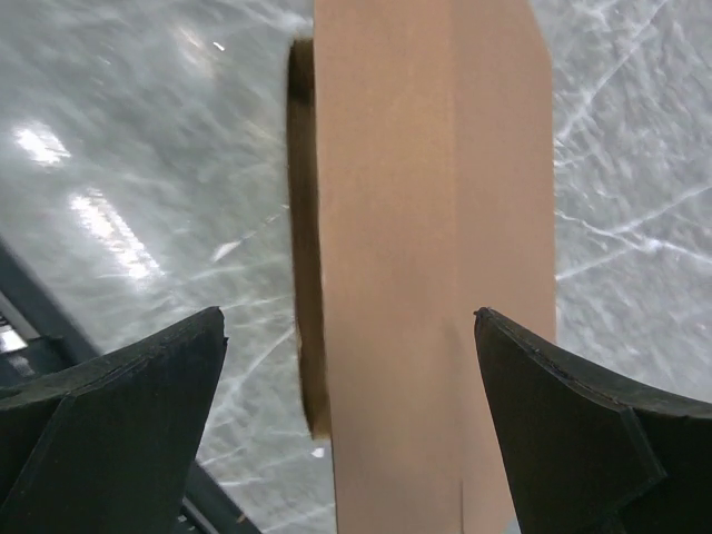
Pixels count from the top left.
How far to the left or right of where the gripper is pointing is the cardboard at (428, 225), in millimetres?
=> right 28
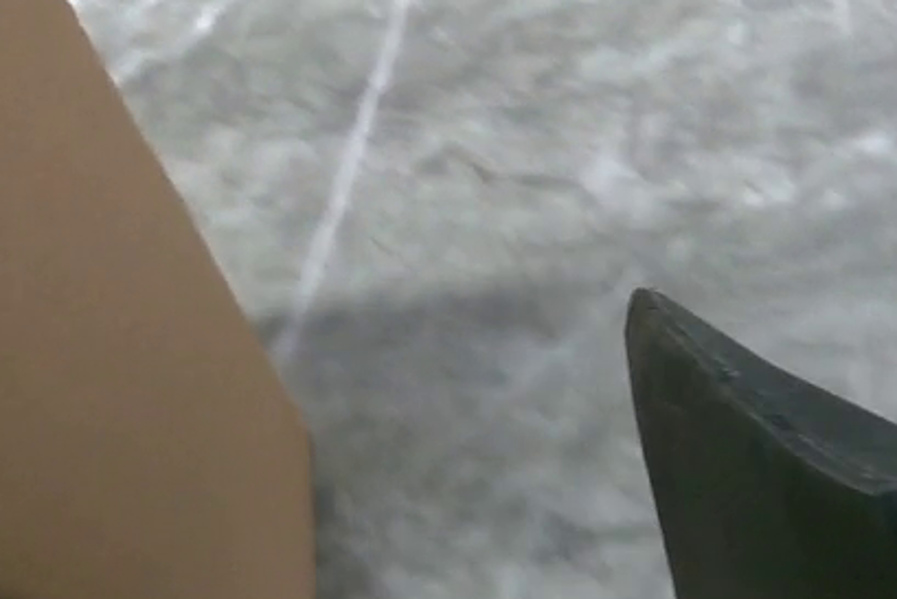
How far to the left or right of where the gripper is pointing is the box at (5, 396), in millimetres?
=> left 35
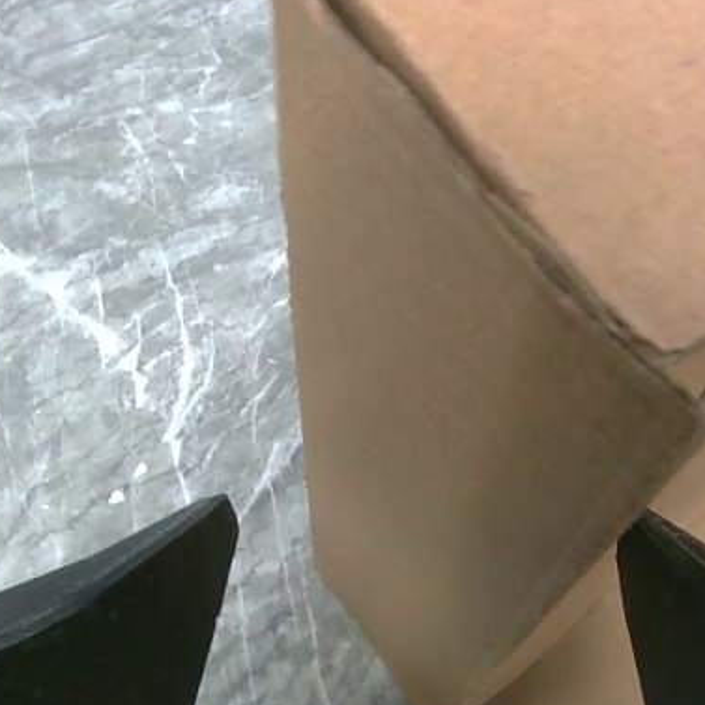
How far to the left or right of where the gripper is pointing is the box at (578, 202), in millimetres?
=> right 17
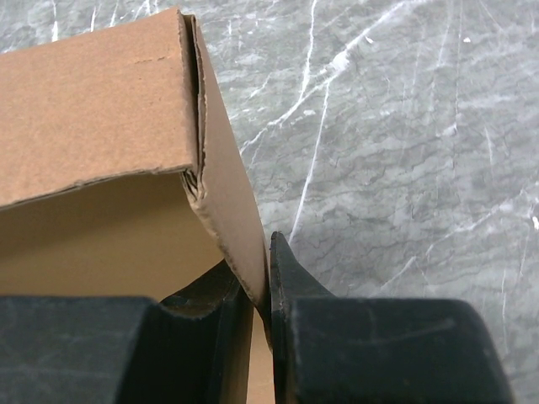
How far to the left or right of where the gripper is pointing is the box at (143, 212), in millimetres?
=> left 57
